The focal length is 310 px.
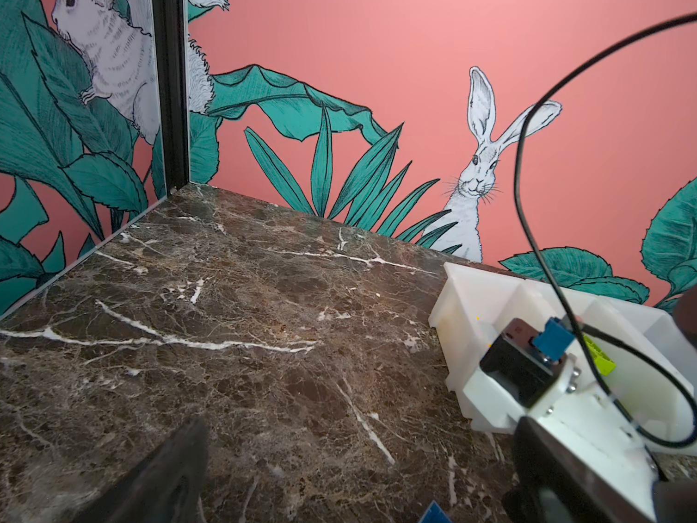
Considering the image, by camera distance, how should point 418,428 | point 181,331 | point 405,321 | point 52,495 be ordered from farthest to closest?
point 405,321
point 181,331
point 418,428
point 52,495

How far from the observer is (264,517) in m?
0.227

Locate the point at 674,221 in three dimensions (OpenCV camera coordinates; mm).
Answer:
(614, -71, 570)

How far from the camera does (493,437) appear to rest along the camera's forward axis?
0.317 m

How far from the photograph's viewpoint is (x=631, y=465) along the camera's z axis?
15.9cm

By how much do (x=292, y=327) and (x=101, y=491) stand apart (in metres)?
0.194

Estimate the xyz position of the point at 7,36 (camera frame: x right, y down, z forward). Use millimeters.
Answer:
(-304, -187, 281)

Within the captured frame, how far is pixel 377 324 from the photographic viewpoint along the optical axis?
403 millimetres

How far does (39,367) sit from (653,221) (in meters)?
0.901

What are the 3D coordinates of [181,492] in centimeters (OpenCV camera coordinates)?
(-4.4, 5.7, 8.5)

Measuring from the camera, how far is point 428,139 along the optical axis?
0.537m

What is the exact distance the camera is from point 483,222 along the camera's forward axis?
60.6cm

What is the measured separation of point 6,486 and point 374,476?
0.249m

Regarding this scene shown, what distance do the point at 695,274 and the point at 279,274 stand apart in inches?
32.71

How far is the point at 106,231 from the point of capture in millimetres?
466

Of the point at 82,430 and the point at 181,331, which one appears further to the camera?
the point at 181,331

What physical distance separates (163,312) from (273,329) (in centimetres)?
11.4

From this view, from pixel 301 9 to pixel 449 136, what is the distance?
29.5 cm

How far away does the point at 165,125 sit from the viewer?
52.8cm

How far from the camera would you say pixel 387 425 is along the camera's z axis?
0.987 feet

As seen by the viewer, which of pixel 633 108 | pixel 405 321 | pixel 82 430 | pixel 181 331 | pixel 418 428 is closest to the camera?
pixel 82 430

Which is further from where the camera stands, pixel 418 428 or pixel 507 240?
pixel 507 240

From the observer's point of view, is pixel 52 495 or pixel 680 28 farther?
pixel 680 28
